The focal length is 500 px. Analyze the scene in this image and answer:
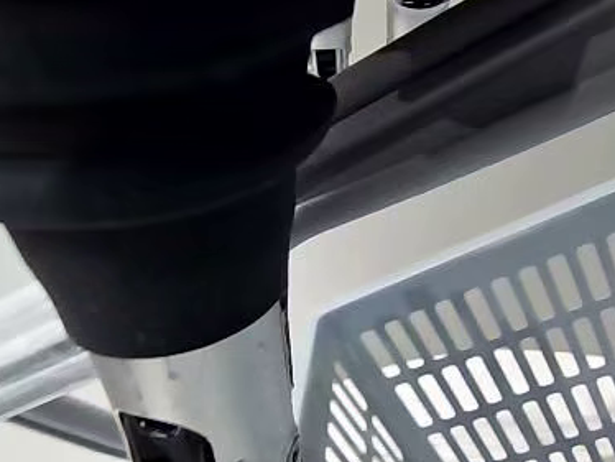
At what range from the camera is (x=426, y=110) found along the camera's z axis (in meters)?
0.082

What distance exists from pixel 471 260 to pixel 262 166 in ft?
0.684

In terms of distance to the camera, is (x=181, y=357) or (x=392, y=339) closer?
(x=181, y=357)

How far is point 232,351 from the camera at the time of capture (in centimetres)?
7.4

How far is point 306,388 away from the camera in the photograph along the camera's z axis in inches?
9.64

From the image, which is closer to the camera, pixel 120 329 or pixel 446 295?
pixel 120 329

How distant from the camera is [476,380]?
0.303m

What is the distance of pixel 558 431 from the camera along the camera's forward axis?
11.26 inches

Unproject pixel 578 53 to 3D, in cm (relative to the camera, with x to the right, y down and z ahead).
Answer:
(4.0, -2.6, 7.1)

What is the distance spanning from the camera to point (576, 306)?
0.270 metres

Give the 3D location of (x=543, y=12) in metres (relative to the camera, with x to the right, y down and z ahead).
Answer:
(0.034, -0.031, 0.069)

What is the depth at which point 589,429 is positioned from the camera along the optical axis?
30.1 cm

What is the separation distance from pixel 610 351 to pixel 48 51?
29.8 cm

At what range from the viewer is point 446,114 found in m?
0.081

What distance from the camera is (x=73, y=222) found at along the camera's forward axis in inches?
2.30

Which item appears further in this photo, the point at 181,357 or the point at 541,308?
the point at 541,308

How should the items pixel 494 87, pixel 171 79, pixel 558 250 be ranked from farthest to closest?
1. pixel 558 250
2. pixel 494 87
3. pixel 171 79

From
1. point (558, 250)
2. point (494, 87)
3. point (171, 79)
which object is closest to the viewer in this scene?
point (171, 79)

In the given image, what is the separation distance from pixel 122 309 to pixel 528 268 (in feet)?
0.794

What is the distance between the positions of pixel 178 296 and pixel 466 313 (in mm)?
218

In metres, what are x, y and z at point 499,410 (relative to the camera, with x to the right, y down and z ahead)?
(0.119, 0.111, 0.302)

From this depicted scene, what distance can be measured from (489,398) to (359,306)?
0.122 meters
